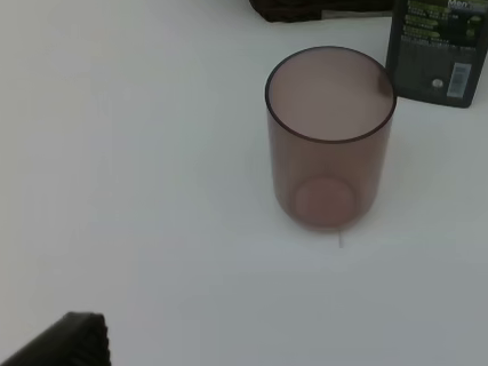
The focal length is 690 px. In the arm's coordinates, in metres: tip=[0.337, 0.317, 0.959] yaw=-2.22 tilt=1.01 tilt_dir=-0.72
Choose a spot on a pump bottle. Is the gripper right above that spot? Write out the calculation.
Pump bottle: pixel (447, 42)
Where the gripper would land: below the image
Gap right in the image: about 0.102 m
Gap up in the image: about 0.262 m
Image right, in the arm's axes = (cos(yaw), sin(yaw)) = (cos(-2.22), sin(-2.22)) = (-0.605, -0.797)
Image up, in the arm's axes = (-sin(yaw), cos(yaw)) = (0.797, -0.605)
Move = gap right * image right + gap up * image up = 0.102 * (-0.605, -0.797) + 0.262 * (0.797, -0.605) = (0.147, -0.240) m
New position = tip + move = (0.337, 0.317) + (0.147, -0.240) = (0.484, 0.077) m
Length of the move = sqrt(0.147^2 + (-0.240)^2) = 0.281 m
Lined up (within 0.02 m)? 0.281 >= 0.02, so no
